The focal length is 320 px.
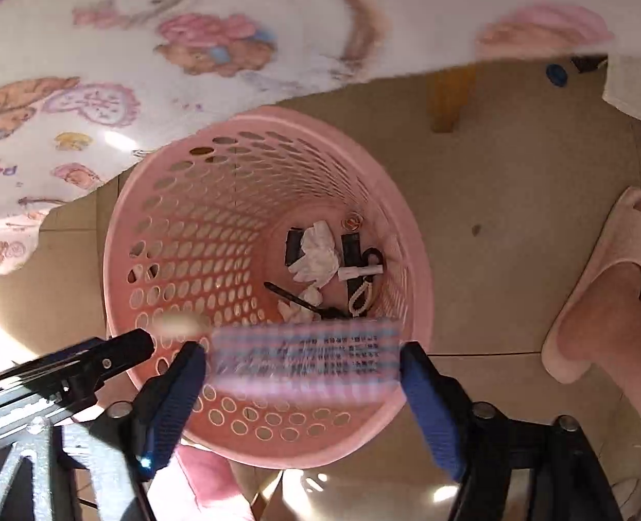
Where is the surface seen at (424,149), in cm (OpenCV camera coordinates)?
(12.2, -12.8, 33.7)

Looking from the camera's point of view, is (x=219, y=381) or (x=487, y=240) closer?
(x=219, y=381)

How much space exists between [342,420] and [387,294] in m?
0.164

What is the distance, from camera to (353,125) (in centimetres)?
35.9

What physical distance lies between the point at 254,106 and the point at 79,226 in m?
0.490

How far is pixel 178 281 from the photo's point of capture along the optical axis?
0.934 ft

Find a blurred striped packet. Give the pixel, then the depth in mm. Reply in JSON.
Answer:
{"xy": [303, 359], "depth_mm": 107}

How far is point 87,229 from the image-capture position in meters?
0.412

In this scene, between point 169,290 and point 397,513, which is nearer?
point 169,290

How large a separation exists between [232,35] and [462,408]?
9.9cm

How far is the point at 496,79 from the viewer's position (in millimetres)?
299

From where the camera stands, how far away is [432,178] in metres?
0.339

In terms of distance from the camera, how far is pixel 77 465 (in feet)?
0.180

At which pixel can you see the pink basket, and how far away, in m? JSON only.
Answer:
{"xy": [421, 287], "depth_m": 0.152}

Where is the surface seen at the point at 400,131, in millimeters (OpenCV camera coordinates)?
(95, -152, 343)

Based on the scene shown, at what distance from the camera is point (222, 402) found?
239mm

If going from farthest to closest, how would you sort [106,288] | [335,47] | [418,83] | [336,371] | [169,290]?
[418,83]
[169,290]
[106,288]
[336,371]
[335,47]

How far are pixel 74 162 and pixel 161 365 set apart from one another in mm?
198

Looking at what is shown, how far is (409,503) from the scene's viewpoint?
374mm
